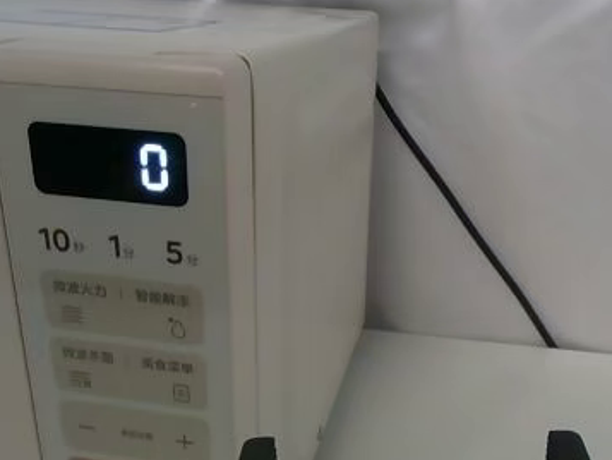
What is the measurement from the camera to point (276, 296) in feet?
0.862

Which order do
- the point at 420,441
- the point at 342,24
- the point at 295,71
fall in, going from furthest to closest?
the point at 420,441 > the point at 342,24 > the point at 295,71

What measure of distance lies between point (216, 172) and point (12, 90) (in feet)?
0.225

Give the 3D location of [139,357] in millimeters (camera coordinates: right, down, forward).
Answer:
(-59, 46, 249)

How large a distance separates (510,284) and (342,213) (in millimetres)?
197

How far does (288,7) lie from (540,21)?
17.1 centimetres

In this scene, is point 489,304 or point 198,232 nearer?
point 198,232

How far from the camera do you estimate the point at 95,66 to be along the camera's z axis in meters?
0.214

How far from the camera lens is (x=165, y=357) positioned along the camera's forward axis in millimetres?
247

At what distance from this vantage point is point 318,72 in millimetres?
295

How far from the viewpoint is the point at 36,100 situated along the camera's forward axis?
0.220 metres

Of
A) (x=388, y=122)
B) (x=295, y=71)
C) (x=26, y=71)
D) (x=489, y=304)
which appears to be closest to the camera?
(x=26, y=71)

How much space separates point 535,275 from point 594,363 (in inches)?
3.35

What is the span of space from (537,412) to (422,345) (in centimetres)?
11.2

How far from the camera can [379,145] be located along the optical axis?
49.7cm

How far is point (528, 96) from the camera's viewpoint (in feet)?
1.505

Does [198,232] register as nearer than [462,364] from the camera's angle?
Yes

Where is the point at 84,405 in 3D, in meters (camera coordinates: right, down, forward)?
(-0.082, 0.066, 0.262)

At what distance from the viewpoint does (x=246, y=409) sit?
25.0 cm

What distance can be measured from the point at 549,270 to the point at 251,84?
0.372m

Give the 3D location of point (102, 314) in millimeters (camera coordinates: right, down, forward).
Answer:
(-71, 30, 245)

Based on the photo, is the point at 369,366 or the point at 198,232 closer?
the point at 198,232

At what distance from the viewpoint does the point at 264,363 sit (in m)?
0.256
